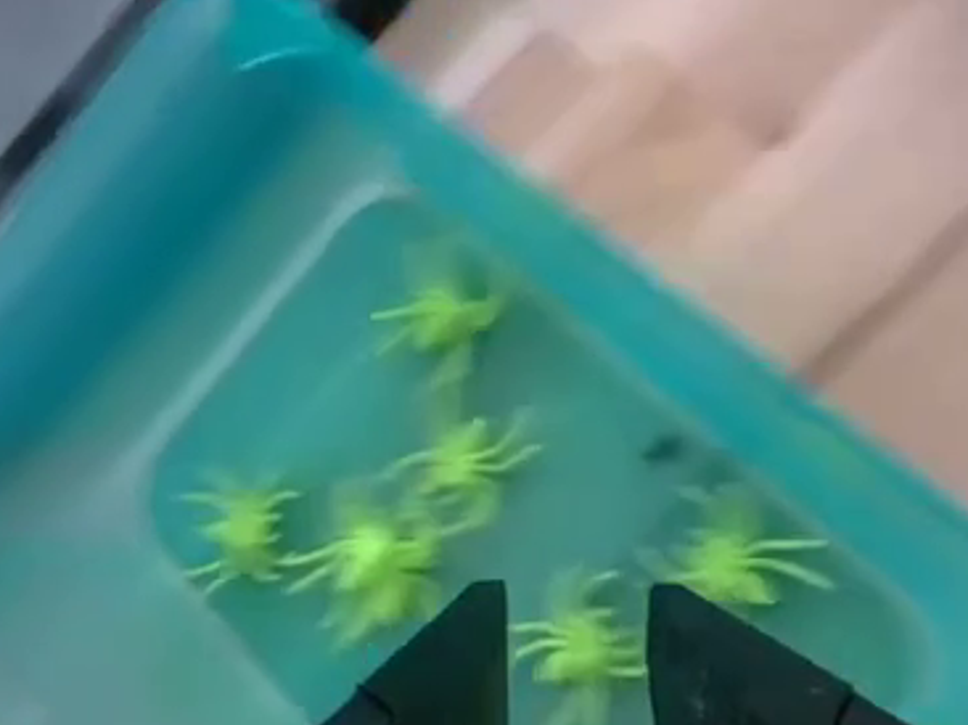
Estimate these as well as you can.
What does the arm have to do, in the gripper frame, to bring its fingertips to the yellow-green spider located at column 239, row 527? Left 73mm; down 27mm; forward 89mm.
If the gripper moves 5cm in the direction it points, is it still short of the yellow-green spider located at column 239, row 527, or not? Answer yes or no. Yes.
